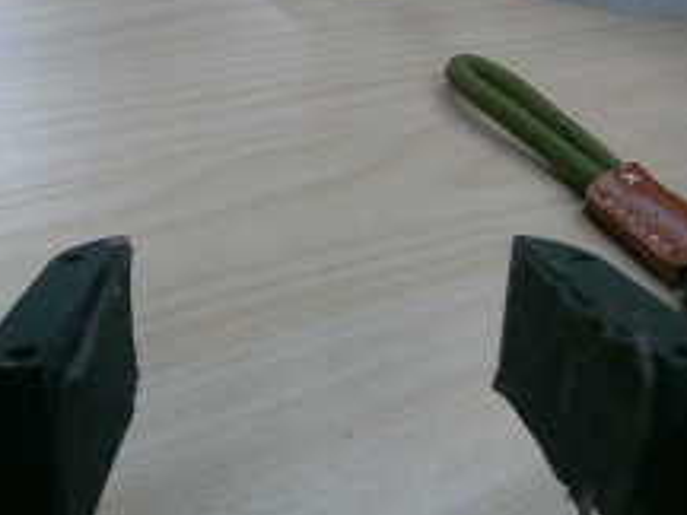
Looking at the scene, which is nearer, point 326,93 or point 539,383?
point 539,383

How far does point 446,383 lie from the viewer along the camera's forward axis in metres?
0.152

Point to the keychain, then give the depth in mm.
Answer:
(609, 179), 197 mm

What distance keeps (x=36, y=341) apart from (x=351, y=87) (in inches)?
6.87

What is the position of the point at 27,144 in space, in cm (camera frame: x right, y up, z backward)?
(-8.4, 3.0, -17.5)

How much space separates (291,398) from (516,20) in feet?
0.684

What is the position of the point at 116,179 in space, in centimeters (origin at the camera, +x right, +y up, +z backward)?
(-5.9, 2.0, -17.3)

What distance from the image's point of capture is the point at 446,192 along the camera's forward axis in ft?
0.648

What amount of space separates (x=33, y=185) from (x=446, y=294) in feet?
0.346

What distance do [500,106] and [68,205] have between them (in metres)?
0.132

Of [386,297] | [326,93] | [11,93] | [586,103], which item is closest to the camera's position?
[386,297]

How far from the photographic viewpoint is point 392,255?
0.175m

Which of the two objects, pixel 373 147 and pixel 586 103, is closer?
pixel 373 147

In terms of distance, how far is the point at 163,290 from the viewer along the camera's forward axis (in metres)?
0.152

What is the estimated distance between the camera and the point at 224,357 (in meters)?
0.143

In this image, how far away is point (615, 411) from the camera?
0.250 feet

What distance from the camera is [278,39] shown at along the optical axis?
240 mm

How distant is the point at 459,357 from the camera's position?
0.157 meters
